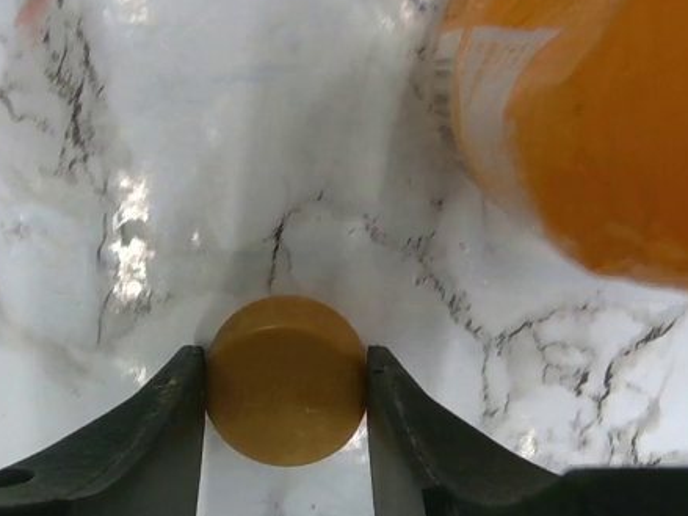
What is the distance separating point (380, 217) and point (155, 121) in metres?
0.055

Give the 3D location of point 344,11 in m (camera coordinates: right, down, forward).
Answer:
(0.000, -0.051, 0.130)

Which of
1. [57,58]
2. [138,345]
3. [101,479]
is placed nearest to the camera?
[101,479]

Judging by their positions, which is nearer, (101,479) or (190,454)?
(101,479)

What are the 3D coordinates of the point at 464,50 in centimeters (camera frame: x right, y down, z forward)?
(1.9, -3.3, 10.1)

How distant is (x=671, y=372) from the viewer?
159 millimetres

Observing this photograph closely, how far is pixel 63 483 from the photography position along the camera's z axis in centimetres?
6.9

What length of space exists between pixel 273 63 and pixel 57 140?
0.168ft

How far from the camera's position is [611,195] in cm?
6.5

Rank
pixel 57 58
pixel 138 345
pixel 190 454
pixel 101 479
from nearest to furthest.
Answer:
1. pixel 101 479
2. pixel 190 454
3. pixel 57 58
4. pixel 138 345

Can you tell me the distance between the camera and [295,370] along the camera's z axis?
5.22 inches

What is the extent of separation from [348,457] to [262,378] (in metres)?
0.044

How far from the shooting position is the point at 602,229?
69 millimetres

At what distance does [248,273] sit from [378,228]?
0.033 metres

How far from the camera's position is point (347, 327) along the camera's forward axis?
0.141 meters

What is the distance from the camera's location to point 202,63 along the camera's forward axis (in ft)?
0.432

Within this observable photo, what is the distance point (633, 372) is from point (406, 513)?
108 millimetres

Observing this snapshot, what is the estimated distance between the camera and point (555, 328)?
0.504 ft

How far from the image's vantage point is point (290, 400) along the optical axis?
135 mm

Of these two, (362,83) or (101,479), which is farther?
(362,83)

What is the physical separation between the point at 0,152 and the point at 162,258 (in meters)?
0.043

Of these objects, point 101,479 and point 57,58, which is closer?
point 101,479

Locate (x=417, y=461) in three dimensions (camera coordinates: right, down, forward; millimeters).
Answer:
(9, 26, 79)
